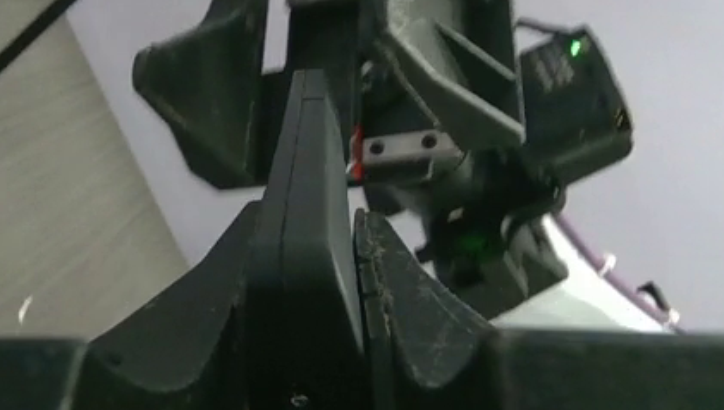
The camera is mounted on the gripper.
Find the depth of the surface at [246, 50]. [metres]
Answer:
approx. 0.273 m
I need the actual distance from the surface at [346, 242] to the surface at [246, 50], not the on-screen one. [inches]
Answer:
approx. 7.6 in
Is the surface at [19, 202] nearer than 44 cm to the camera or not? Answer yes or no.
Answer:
no
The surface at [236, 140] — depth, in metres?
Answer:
approx. 0.263 m
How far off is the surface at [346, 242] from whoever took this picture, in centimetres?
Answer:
approx. 9.7 cm
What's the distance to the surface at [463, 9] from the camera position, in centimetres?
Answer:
approx. 25.7 cm
